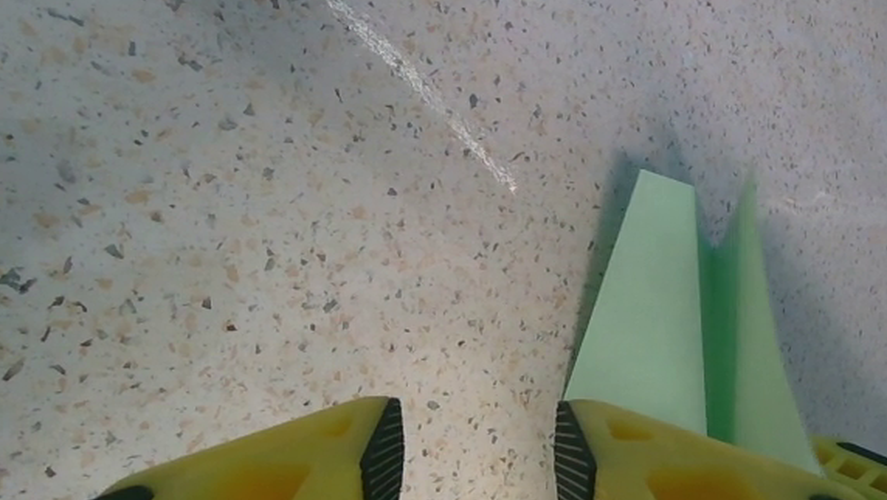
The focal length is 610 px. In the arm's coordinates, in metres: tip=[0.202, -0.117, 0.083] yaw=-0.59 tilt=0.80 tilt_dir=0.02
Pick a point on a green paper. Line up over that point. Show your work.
Green paper: pixel (638, 362)
Where the gripper would land: (284, 330)
Gap right in the picture ≈ 0.140 m
Gap up in the picture ≈ -0.034 m
Picture right, in the arm's axes = (cos(yaw), sin(yaw)) = (cos(-0.59), sin(-0.59)) = (0.831, -0.556)
Picture up, in the arm's axes = (-sin(yaw), cos(yaw)) = (0.556, 0.831)
Move = gap right × picture right + gap up × picture up = 0.140 × (0.831, -0.556) + (-0.034) × (0.556, 0.831) = (0.097, -0.106) m
New position = tip + move = (0.202, -0.117) + (0.097, -0.106) = (0.299, -0.223) m
Distance to move = √(0.097² + (-0.106)²) = 0.144 m
Lined up already (within 0.02 m)? 0.144 ≥ 0.02, so no
